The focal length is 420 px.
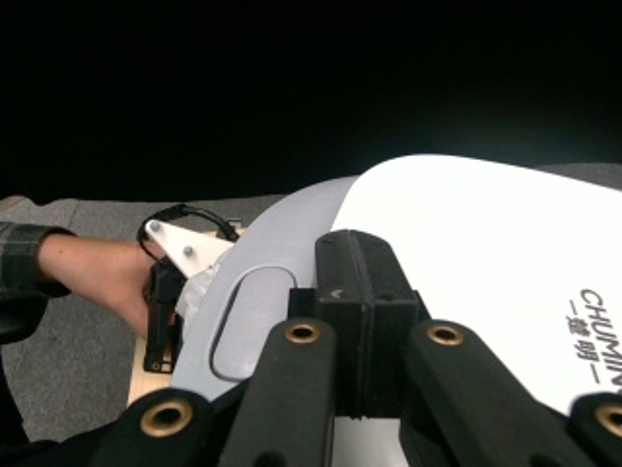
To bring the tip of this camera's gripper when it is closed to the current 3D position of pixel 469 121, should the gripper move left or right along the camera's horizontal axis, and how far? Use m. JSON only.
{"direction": "right", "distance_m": 0.441}

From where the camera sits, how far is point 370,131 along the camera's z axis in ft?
3.89

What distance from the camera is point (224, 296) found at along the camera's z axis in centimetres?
14.2

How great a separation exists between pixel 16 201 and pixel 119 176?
1.134 ft

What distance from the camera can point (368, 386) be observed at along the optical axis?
3.15 inches

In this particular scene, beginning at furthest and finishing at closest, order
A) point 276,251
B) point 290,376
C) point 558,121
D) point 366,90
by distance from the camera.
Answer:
point 558,121, point 366,90, point 276,251, point 290,376

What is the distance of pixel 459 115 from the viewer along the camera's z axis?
1183mm

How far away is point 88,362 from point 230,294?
3.996 feet

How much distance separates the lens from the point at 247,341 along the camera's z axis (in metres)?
0.12

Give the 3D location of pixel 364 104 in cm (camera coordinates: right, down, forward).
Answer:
(14.1, -34.3, 112.2)

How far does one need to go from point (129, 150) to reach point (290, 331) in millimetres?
1225

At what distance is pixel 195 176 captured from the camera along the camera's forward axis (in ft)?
4.07

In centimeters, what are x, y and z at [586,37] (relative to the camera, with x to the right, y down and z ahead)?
(69.3, -49.3, 106.5)

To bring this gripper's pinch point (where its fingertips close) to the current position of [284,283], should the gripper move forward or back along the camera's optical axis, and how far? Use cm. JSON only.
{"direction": "forward", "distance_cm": 2.7}

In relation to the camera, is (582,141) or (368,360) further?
(582,141)

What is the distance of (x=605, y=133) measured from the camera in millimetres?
1307

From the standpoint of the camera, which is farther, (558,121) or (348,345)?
(558,121)

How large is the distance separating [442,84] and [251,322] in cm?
112.3

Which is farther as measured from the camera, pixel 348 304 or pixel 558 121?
pixel 558 121

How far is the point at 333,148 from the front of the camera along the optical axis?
1217 mm

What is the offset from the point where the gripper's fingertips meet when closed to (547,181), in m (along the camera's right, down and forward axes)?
(0.095, -0.029, 0.071)

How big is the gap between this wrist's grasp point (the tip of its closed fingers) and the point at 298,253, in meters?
0.04

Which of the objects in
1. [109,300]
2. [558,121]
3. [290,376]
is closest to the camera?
[290,376]

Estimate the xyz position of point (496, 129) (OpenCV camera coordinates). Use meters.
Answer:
(0.540, -0.303, 1.233)

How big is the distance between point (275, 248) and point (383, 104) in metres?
1.06

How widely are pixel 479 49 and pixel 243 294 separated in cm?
112.0

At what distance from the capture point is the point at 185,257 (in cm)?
30.1
